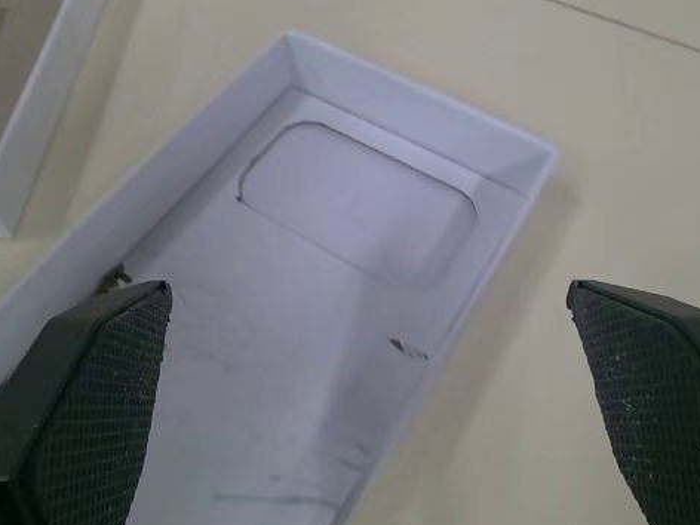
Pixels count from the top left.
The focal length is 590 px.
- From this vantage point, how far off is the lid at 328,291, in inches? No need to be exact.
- approximately 8in
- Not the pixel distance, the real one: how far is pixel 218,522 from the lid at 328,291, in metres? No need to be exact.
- approximately 0.08m
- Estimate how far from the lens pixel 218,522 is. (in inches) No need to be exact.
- approximately 7in
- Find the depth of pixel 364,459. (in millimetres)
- approximately 180mm
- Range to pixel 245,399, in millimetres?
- approximately 188mm
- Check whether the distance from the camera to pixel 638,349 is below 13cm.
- yep
